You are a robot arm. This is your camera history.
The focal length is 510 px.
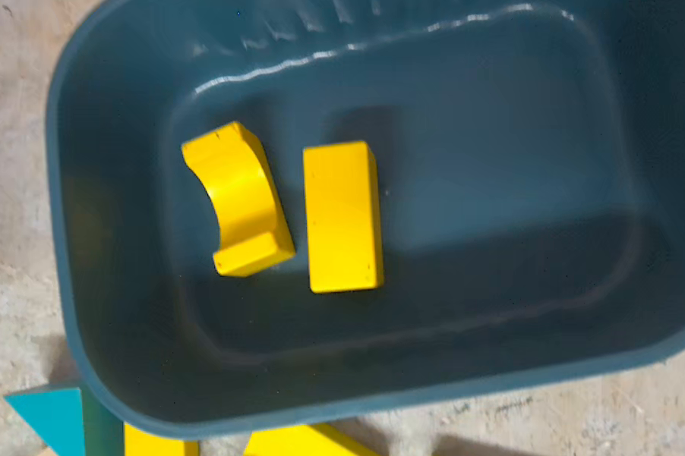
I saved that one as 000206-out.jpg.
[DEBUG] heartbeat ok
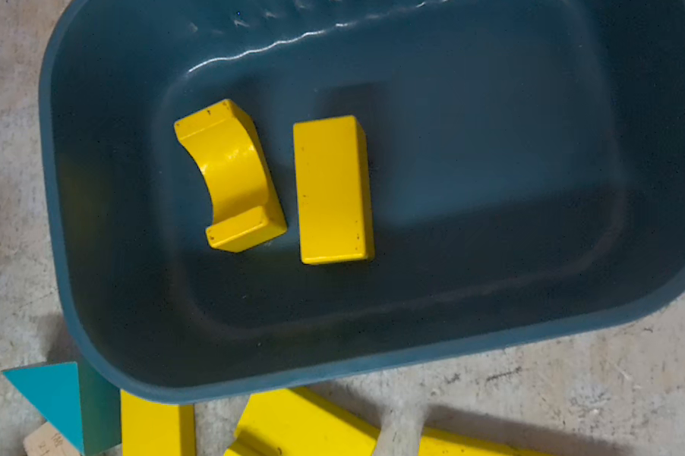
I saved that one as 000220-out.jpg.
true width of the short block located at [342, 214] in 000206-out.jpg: 1.2 in
